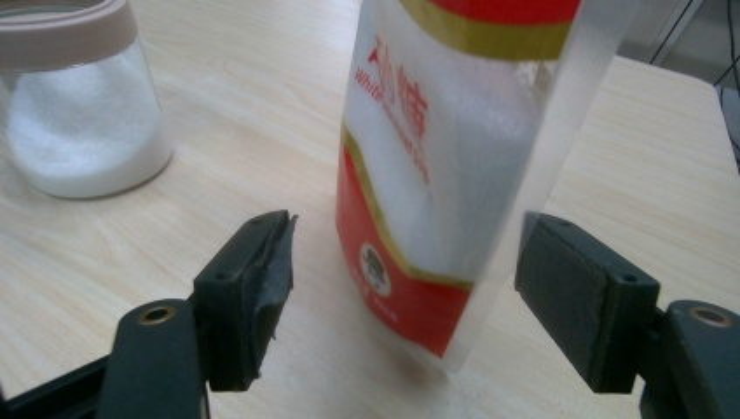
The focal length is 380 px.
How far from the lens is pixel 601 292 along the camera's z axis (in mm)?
69

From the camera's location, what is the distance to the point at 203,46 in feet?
1.211

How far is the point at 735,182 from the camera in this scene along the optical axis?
280 mm

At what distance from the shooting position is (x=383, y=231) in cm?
13.5

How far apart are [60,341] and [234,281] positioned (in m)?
0.145

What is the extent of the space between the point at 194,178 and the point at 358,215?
0.435ft

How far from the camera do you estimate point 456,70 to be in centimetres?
8.2

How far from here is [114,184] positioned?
21.1cm

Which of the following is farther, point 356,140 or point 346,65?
point 346,65

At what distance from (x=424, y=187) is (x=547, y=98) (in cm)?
4.3

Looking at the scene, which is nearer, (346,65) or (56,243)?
(56,243)

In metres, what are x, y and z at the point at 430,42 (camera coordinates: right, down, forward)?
(0.014, -0.038, 0.085)

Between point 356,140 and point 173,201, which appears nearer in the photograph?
point 356,140

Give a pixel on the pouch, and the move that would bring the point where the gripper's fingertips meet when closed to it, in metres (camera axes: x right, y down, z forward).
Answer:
(454, 164), offset (0.012, -0.017, -0.019)

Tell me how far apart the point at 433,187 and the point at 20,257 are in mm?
206

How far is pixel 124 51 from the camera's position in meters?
0.184

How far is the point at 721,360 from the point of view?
5.3 cm

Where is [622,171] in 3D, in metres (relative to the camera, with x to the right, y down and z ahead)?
(0.186, -0.027, 0.277)
